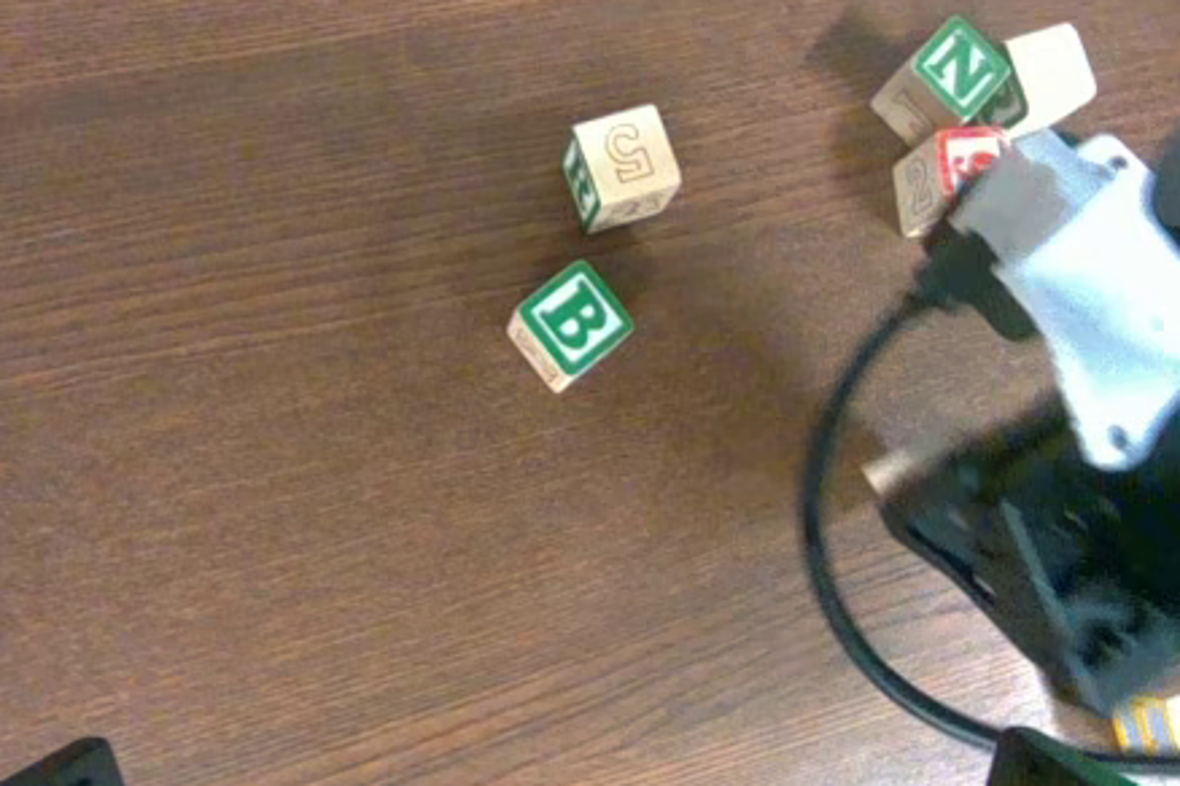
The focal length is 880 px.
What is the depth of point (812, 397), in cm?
33.4
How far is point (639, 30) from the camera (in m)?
0.336
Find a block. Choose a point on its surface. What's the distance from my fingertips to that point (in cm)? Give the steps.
Where the fingertips would meet: at (554, 782), depth ~ 9.5 cm
Block: at (623, 170), depth ~ 29.8 cm
Ahead = object depth - fingertip depth = 29.8 - 9.5 = 20.3 cm
Right of the fingertips ~ 2.2 cm
Down from the fingertips ~ -13.7 cm
Distance = sqrt(ahead**2 + right**2 + down**2) = sqrt(20.3**2 + 2.2**2 + (-13.7)**2) = 24.6 cm
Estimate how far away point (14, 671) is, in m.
0.284
